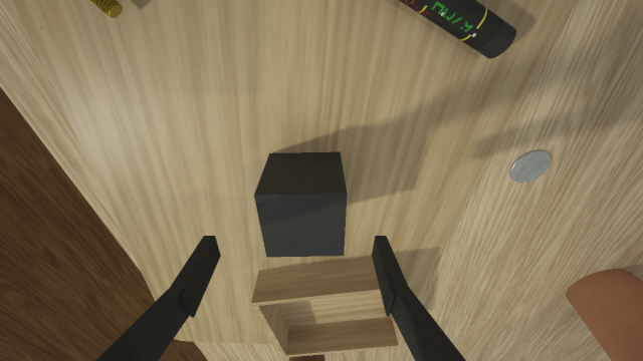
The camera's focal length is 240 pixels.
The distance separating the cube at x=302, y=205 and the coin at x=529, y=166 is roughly 16.3 centimeters.
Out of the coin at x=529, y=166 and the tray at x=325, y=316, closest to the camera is the coin.
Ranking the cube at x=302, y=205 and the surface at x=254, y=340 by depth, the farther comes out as the surface at x=254, y=340.
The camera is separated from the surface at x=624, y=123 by 15.7 centimeters.
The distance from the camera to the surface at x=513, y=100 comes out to 14.7 centimeters.
